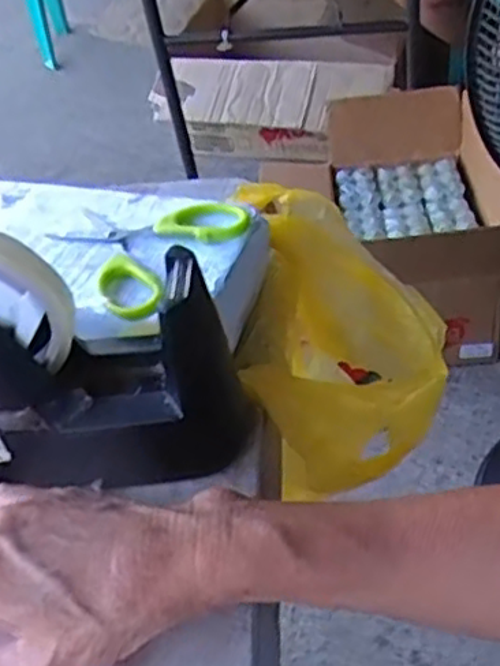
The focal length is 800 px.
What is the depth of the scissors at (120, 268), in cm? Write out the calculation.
Edge pixels: (45, 234), (244, 234)
True span parallel to the image plane ≈ 11.0 cm
Apparent span = 244 - 45 = 199 px
Distance from the camera = focal length × true span / apparent span = 800 × 11.0 / 199 = 44.2 cm
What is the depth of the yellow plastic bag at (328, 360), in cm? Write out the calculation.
Edge pixels: (313, 192), (317, 501)
True span parallel to the image plane ≈ 20.2 cm
Apparent span = √((317 - 313)² + (501 - 192)²) = 309 px
Distance from the camera = focal length × true span / apparent span = 800 × 20.2 / 309 = 52.3 cm
